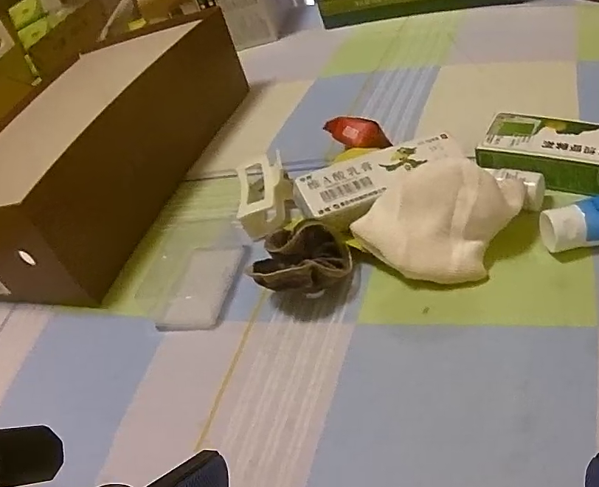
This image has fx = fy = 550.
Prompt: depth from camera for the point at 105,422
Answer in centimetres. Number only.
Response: 34.8

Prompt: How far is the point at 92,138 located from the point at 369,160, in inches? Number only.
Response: 9.1

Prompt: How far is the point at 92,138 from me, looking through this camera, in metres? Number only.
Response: 0.434

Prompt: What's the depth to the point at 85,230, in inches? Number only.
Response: 17.0

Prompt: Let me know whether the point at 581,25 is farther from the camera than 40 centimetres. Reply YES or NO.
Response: YES.

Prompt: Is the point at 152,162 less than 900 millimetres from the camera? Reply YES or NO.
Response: YES.

